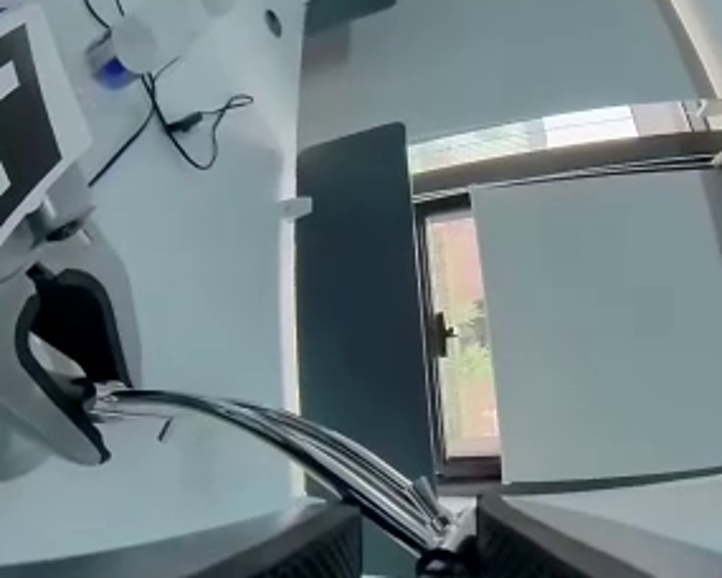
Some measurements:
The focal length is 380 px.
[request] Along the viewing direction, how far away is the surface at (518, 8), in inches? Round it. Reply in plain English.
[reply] Depth: 34 inches.
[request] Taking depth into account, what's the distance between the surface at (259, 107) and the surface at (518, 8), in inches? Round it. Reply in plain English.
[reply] Just about 29 inches.
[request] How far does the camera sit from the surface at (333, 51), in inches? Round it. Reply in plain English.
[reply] Maybe 43 inches.
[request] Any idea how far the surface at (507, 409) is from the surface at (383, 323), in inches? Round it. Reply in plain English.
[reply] Somewhere around 15 inches.
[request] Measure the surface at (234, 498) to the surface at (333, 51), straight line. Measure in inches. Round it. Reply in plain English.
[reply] Somewhere around 47 inches.
